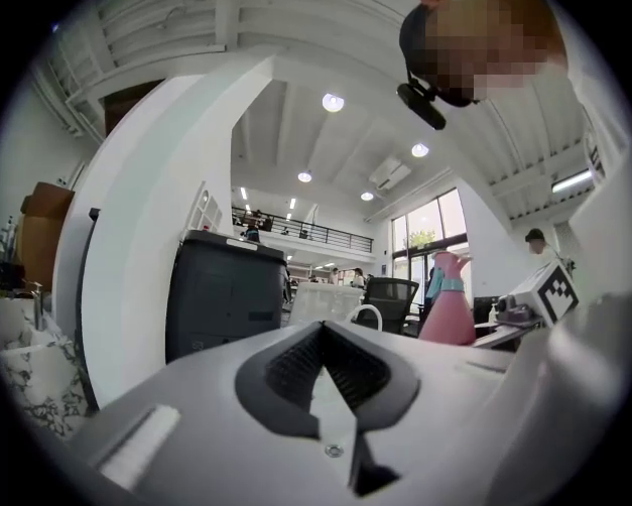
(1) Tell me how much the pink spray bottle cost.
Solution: I can't tell what the spray bottle cost from the photo.
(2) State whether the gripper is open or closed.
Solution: The gripper looks closed, with its finger tips meeting.
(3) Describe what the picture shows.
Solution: A fisheye view from a gripper shows a bright, high-ceilinged indoor space with a pink spray bottle, a black office chair, a large dark grey container, a balcony with a railing, and a person leaning in at the top with their face blurred.
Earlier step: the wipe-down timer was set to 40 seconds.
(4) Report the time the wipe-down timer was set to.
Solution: 40 seconds
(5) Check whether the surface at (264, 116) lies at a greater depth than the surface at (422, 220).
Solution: No
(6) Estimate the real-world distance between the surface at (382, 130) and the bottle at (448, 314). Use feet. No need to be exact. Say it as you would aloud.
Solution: Seventeen feet
